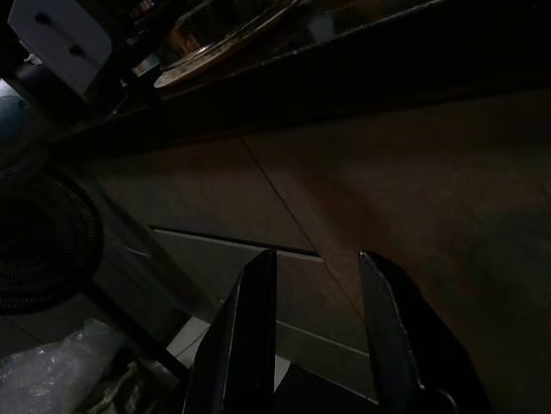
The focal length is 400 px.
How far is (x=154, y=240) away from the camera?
897 millimetres

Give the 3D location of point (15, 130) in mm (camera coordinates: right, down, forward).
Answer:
(-167, -49, 258)

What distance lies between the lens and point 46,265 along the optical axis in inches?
33.24

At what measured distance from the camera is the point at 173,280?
1089mm

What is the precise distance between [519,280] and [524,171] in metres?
0.113

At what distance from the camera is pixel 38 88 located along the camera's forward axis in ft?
0.844

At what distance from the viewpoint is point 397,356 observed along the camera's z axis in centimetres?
7.4

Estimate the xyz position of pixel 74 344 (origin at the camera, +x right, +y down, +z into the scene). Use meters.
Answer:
(-0.514, 0.349, 1.025)

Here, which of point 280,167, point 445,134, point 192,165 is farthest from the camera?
point 192,165

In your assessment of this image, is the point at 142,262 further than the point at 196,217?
Yes

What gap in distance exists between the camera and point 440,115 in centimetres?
24.2

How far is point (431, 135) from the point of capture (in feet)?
0.842

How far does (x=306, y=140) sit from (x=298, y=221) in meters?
0.131

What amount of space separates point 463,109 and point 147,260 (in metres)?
0.986

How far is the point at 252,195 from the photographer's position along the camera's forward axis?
0.465 metres

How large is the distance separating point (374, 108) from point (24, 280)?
849 mm

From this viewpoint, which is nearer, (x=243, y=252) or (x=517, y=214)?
(x=517, y=214)

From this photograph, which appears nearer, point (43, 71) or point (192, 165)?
point (43, 71)

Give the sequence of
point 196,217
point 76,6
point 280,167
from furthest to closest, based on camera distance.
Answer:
point 196,217 → point 280,167 → point 76,6

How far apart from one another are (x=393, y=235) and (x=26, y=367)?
3.412 ft

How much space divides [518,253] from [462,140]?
104mm

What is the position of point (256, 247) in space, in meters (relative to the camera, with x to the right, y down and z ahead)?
(-0.028, 0.056, 0.573)

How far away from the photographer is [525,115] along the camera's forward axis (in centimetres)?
21.1
